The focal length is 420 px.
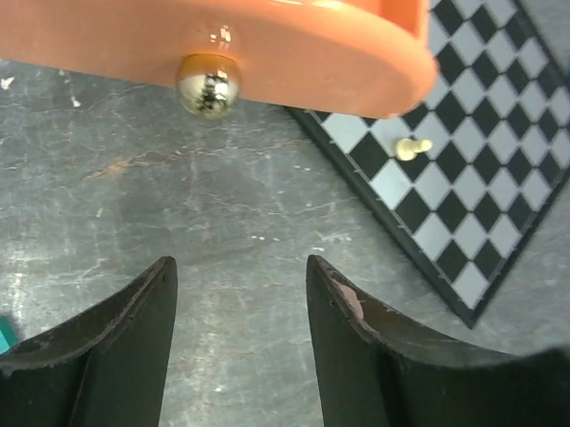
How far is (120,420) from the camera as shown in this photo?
7.7 centimetres

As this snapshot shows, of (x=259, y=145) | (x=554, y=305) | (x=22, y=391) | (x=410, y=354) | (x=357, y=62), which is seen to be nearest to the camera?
(x=22, y=391)

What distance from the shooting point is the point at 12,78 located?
0.920ft

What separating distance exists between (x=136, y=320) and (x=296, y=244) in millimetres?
294

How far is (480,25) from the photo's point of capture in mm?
461

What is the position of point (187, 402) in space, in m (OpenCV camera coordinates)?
(-0.080, 0.154, 0.331)

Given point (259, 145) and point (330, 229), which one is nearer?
point (259, 145)

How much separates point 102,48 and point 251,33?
5.0 centimetres

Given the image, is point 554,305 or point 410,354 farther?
point 554,305

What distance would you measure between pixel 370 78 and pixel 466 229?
0.336 metres

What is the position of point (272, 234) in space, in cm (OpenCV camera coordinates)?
(-1.2, 1.9, 36.8)

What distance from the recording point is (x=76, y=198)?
29.8 cm

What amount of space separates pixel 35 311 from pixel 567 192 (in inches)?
23.78

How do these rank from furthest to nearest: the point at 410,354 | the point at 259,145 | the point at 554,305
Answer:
the point at 554,305 > the point at 259,145 > the point at 410,354

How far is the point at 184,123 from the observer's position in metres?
0.336

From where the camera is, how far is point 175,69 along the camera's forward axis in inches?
5.67

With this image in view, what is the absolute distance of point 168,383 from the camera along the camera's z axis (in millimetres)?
324

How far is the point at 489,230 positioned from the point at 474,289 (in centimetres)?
6.4

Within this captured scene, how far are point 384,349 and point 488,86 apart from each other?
468mm

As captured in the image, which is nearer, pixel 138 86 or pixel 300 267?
pixel 138 86

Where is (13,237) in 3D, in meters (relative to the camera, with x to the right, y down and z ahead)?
(-0.194, 0.017, 0.278)

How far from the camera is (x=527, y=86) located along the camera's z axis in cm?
49.1

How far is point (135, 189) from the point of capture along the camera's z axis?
317 millimetres
